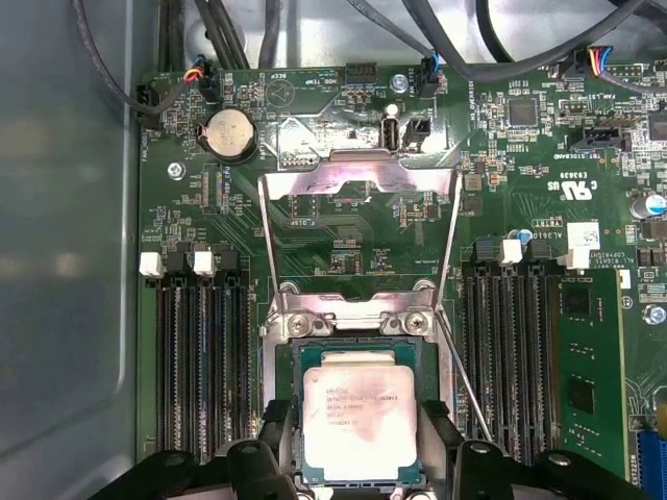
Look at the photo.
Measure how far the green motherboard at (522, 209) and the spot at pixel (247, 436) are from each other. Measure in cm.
14.5

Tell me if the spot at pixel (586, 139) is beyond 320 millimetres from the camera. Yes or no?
no

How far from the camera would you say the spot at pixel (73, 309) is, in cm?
13.4

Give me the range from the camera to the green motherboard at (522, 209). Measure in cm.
17.0

